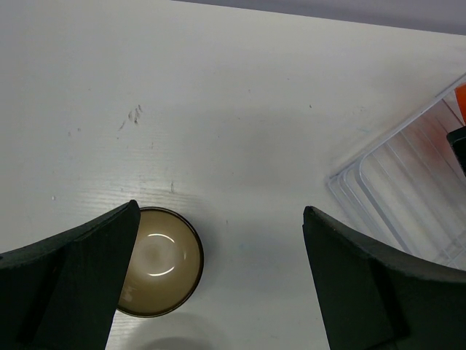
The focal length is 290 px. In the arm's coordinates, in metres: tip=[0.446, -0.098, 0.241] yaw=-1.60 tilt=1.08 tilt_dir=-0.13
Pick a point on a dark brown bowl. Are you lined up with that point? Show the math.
Dark brown bowl: pixel (164, 262)
Spot straight below the gripper: (196, 222)
Offset right in the image ≈ -0.039 m
Offset up in the image ≈ -0.049 m
Image right, in the arm's axes = (cos(yaw), sin(yaw)) = (cos(-1.60), sin(-1.60)) = (-0.029, -1.000)
Image up, in the arm's axes = (-sin(yaw), cos(yaw)) = (1.000, -0.029)
Move = offset right × image right + offset up × image up = -0.039 × (-0.029, -1.000) + (-0.049) × (1.000, -0.029) = (-0.048, 0.040) m
New position = tip + move = (0.446, -0.098) + (-0.048, 0.040) = (0.398, -0.058) m
Length of the move = √((-0.048)² + 0.040²) = 0.062 m
Lined up (within 0.02 m)? 0.062 ≥ 0.02, so no
